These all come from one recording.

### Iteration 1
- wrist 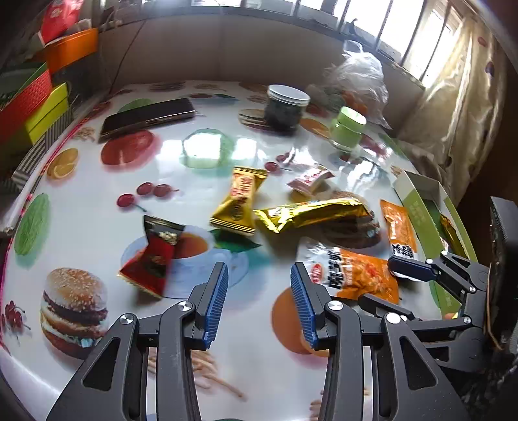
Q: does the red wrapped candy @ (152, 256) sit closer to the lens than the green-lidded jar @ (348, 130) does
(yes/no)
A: yes
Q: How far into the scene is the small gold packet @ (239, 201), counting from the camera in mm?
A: ~177 mm
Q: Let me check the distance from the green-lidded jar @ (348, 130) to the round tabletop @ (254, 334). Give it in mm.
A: ~311 mm

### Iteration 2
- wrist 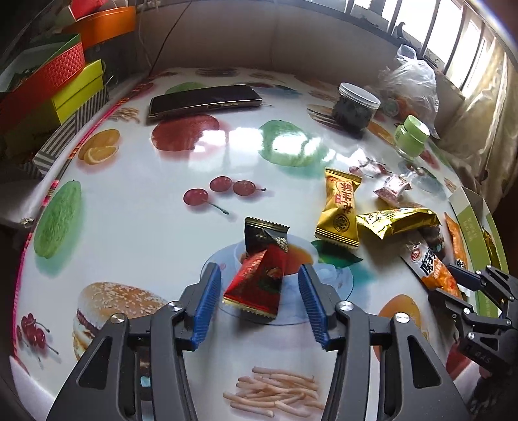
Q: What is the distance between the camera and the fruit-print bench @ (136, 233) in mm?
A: ~132 mm
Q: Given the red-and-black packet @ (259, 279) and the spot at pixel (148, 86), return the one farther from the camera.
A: the spot at pixel (148, 86)

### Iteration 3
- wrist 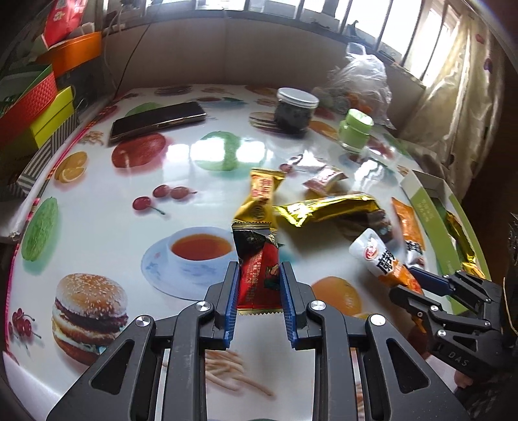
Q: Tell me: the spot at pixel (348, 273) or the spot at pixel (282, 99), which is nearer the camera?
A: the spot at pixel (348, 273)

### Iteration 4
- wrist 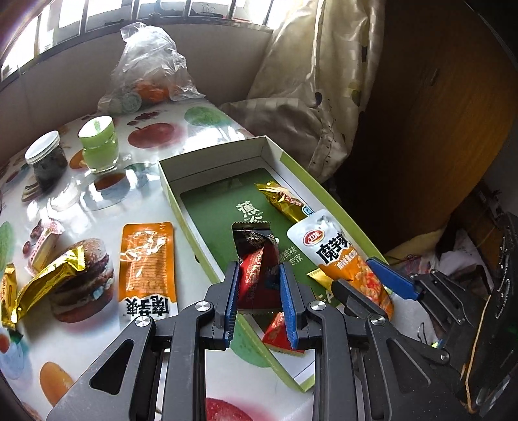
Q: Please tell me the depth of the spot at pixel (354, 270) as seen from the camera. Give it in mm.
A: ~145 mm
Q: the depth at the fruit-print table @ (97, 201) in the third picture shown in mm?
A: ~168 mm
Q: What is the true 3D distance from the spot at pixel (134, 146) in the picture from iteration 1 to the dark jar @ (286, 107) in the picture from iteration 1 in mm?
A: ~232 mm
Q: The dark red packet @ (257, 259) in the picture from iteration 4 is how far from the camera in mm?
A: ~118 mm
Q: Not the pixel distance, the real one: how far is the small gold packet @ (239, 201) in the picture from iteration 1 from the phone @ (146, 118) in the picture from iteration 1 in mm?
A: ~224 mm
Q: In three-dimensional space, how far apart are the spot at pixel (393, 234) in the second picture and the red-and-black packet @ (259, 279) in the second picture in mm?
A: ~145 mm
